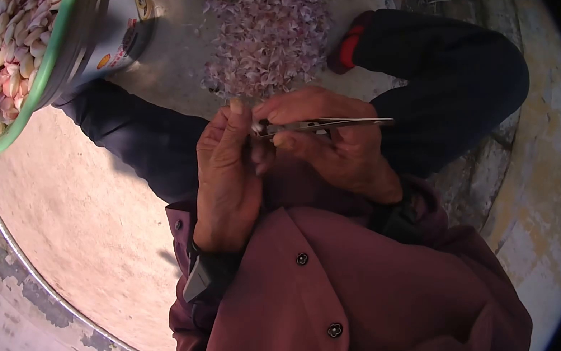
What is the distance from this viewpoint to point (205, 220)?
0.20 metres

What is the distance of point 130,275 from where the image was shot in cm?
87.1

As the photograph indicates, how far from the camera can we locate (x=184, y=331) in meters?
0.23

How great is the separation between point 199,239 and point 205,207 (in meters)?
0.04

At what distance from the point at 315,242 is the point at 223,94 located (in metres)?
0.48

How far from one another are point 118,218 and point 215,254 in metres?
0.76

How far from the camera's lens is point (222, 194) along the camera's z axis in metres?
0.19

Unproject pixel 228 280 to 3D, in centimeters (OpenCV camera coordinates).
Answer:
(-5.5, 11.6, 21.8)

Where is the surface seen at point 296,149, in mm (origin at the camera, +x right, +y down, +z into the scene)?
(12, -20, 167)

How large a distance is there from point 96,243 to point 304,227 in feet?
3.49

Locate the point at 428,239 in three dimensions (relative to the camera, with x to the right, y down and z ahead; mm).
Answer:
(188, 79, 223)

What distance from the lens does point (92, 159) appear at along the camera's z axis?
1.805 feet

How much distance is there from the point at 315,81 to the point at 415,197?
1.468ft

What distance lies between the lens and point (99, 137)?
0.32m

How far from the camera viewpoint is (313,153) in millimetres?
174

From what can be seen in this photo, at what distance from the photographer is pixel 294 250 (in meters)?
0.21

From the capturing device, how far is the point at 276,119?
0.16 m
